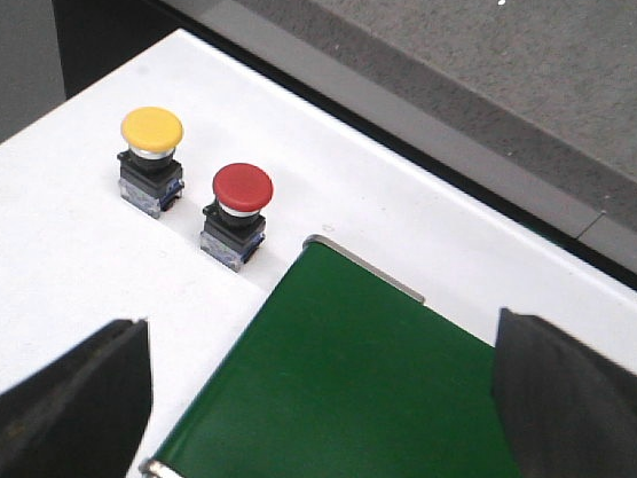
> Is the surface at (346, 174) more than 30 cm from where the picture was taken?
yes
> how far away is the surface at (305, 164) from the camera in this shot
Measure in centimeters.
47.6 cm
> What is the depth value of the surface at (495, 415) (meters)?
0.309 m
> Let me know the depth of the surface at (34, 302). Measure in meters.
0.354 m
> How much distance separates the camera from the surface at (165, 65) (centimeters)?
50.4 cm
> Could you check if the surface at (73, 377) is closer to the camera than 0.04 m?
no
